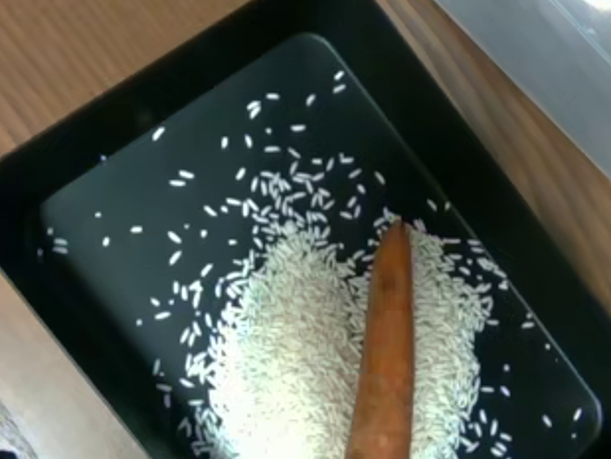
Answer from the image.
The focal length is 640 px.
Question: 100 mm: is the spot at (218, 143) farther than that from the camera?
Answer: yes

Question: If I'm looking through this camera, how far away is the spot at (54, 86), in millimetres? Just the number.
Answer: 288

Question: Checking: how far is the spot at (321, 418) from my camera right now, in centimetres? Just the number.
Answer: 28.2

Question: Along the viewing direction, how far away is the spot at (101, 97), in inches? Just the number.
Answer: 9.9

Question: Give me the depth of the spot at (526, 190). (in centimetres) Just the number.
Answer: 32.6

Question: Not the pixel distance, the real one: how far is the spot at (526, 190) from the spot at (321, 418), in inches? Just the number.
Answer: 6.1

